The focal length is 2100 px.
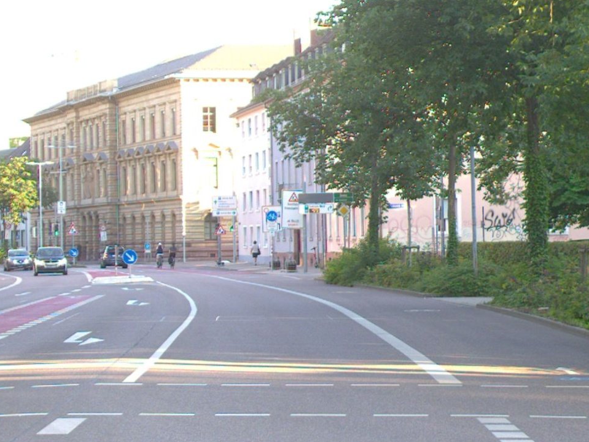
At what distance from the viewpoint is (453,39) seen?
46.8 meters

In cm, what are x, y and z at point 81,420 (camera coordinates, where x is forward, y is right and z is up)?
(1792, -180, -168)

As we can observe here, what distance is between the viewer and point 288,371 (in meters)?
24.7

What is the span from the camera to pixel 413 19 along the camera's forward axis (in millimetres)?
45873

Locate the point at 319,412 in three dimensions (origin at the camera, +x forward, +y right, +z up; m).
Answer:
(18.90, 0.23, -1.71)

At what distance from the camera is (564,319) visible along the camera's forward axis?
38.1 meters

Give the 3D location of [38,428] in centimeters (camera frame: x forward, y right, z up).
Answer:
(1719, -208, -168)

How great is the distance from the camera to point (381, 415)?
18.5m

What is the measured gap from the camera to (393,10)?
43963 mm

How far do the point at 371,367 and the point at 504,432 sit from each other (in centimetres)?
864

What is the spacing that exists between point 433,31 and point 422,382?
24.0m

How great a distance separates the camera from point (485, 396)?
68.1 feet

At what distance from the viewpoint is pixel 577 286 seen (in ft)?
132

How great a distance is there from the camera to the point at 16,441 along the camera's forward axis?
1601 centimetres
